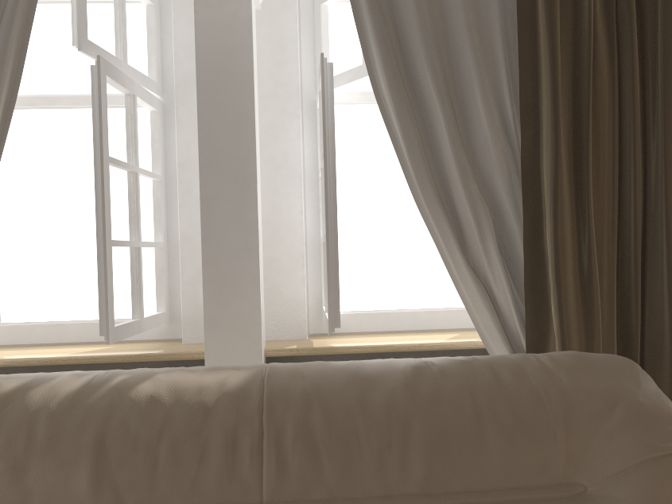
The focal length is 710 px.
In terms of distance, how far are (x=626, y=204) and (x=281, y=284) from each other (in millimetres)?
1344

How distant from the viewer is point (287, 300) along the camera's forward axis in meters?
2.85

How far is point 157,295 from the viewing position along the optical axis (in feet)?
9.48

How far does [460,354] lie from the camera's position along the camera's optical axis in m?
2.88

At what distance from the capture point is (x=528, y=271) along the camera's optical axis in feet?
6.89

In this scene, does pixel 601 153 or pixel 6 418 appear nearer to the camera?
pixel 6 418

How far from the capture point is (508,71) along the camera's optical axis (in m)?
2.15

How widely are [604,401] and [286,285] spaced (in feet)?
5.25

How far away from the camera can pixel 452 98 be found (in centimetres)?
219

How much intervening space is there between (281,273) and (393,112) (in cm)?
96

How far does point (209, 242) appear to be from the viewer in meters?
2.47

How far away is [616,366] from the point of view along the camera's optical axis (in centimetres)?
158

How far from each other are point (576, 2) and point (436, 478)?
4.92 ft

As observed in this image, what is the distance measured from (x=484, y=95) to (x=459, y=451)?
1.16m

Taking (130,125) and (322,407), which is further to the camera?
(130,125)

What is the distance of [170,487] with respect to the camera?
4.43 feet

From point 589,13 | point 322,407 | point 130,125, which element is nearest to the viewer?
point 322,407

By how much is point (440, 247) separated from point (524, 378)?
0.73 meters

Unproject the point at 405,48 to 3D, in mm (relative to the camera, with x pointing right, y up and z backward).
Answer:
(215, 632, -2190)

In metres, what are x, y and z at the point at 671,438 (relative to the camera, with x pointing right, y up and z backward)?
(0.68, -0.38, -1.41)

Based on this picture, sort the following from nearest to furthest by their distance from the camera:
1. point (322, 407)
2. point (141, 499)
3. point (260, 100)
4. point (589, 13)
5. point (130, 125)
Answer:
point (141, 499) → point (322, 407) → point (589, 13) → point (130, 125) → point (260, 100)

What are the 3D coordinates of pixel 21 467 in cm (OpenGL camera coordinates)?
(-60, -41, -136)

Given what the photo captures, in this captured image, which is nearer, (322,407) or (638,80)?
(322,407)
